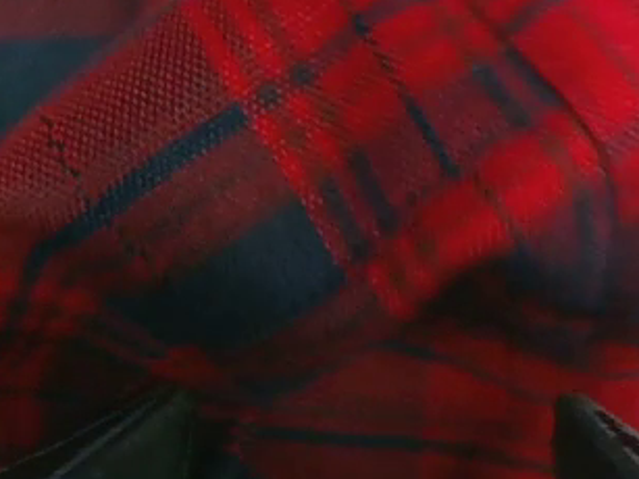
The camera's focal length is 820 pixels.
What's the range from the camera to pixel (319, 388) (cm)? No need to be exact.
14cm
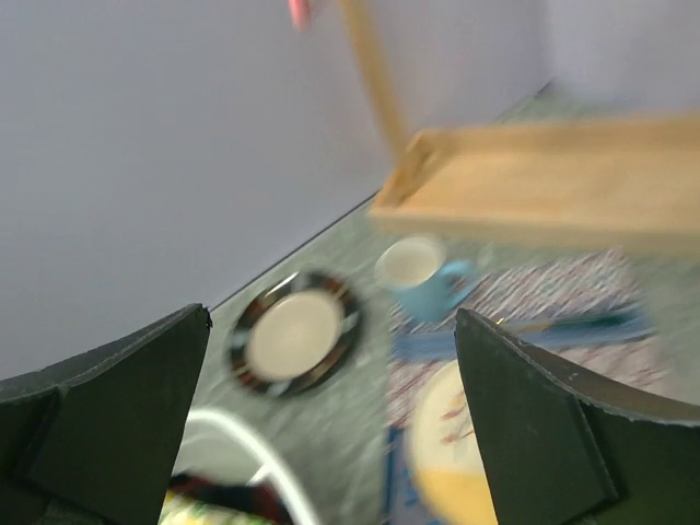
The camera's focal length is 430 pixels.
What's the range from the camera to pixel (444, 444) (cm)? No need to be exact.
47cm
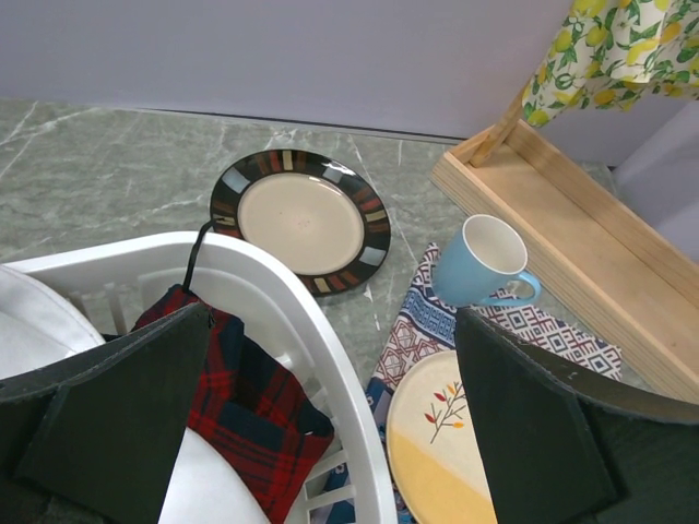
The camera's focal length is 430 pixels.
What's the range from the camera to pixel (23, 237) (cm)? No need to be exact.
43cm
